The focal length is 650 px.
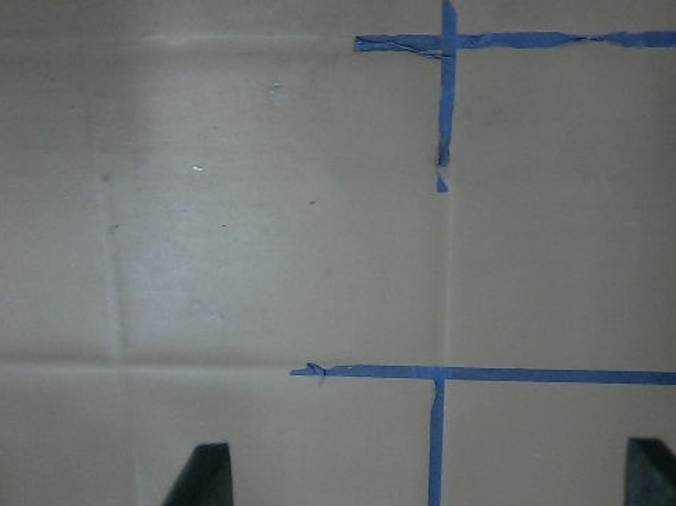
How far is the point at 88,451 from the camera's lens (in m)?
0.55

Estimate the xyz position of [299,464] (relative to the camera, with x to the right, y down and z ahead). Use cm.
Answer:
(-3.0, 16.8, 52.6)

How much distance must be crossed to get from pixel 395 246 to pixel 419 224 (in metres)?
0.02

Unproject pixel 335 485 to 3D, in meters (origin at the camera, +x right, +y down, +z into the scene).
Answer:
(-0.001, 0.186, 0.527)

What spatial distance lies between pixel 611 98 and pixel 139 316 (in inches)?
14.77

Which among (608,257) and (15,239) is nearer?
(608,257)

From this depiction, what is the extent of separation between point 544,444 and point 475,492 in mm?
68

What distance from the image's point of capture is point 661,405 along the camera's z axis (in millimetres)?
475

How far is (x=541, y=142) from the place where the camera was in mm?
431

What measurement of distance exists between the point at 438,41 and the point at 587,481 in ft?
1.16

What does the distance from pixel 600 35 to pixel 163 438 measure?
1.451ft

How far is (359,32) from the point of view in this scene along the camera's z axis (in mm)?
426

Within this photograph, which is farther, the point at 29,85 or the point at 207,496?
the point at 29,85

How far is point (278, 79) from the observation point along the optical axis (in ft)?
1.45

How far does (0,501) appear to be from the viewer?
1.868 ft

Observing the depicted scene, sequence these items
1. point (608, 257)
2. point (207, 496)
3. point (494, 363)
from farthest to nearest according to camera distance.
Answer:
1. point (494, 363)
2. point (608, 257)
3. point (207, 496)

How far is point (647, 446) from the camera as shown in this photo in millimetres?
136

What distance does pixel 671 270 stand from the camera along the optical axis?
44.5 cm

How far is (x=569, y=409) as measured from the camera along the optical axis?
0.48m

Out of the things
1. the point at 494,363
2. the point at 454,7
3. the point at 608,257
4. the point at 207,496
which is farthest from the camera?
the point at 494,363

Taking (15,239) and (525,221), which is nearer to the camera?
(525,221)

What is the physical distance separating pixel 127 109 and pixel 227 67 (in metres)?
0.08

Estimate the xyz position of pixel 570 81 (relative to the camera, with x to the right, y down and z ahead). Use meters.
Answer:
(0.155, -0.114, 0.418)
